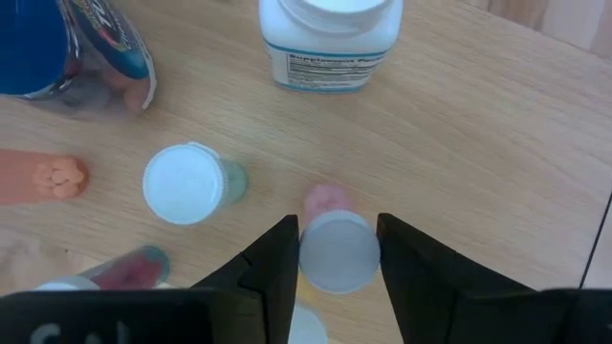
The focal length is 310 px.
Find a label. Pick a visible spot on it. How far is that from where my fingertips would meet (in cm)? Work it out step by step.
Where the fingertips would meet: pixel (337, 229), depth ≈ 11.0 cm
Label: pixel (316, 72), depth ≈ 12.8 cm
Forward = object depth - fingertip depth = 12.8 - 11.0 = 1.8 cm
Right of the fingertips ≈ -0.7 cm
Down from the fingertips ≈ -6.2 cm
Total distance = √(forward² + right² + down²) = √(1.8² + (-0.7)² + (-6.2)²) = 6.5 cm
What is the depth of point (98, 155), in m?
0.158
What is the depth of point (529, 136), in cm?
16.9
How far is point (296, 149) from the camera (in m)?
0.163
